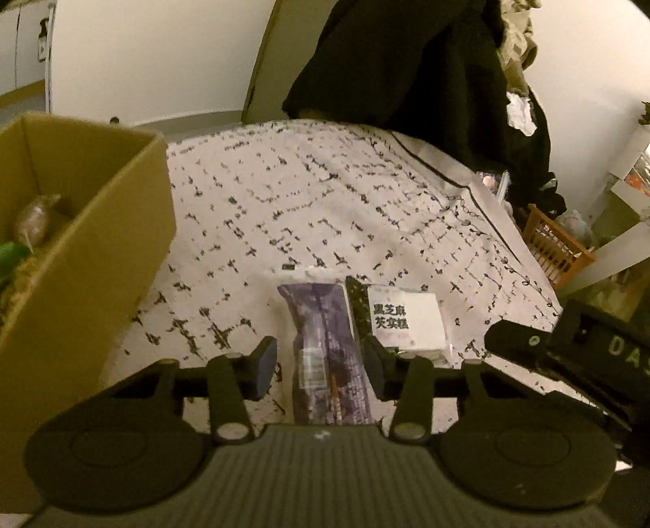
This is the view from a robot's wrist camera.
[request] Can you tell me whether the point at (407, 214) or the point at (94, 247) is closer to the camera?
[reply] point at (94, 247)
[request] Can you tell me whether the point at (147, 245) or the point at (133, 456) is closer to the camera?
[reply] point at (133, 456)
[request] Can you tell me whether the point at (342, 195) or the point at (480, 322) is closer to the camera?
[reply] point at (480, 322)
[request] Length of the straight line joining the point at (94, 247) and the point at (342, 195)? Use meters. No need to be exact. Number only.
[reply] 0.23
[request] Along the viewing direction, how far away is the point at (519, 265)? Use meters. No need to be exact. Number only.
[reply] 0.34
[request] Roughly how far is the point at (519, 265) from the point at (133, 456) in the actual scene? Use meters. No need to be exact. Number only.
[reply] 0.42
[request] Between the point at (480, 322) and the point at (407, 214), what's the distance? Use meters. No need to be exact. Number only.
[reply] 0.14
